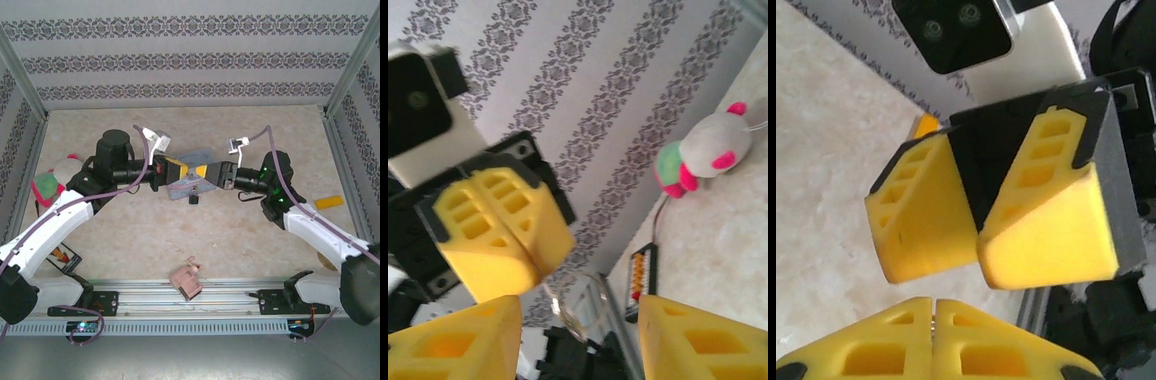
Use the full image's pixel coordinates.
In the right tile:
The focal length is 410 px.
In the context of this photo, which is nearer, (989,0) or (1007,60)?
(989,0)

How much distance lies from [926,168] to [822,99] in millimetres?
470

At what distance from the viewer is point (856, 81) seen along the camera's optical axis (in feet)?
2.09

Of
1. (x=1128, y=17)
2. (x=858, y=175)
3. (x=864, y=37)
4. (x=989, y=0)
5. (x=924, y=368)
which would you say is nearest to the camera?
(x=924, y=368)

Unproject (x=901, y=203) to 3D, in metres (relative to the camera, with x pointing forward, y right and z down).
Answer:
(0.142, -0.023, 0.005)

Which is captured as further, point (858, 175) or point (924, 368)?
point (858, 175)

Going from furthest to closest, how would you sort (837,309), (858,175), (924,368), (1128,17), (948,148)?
(858,175) → (837,309) → (1128,17) → (948,148) → (924,368)

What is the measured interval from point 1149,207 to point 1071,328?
37.6cm

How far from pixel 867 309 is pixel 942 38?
327 mm

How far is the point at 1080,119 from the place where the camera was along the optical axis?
13.2 centimetres

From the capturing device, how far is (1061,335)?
51.1 centimetres

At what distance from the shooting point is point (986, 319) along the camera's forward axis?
82 mm

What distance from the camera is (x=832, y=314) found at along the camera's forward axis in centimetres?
39.6

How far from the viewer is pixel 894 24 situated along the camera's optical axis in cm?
70.6

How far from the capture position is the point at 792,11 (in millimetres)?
651

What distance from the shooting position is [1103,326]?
1.493 ft

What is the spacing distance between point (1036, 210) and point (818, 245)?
1.217 feet

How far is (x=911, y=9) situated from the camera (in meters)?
0.16

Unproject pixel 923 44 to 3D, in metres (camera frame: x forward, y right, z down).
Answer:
(0.171, -0.018, -0.062)

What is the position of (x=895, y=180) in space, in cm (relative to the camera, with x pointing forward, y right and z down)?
(15.8, -2.8, -0.4)

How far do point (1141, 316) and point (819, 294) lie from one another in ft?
1.06

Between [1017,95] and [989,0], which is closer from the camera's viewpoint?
[989,0]

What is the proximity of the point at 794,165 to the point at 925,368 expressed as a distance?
17.96 inches
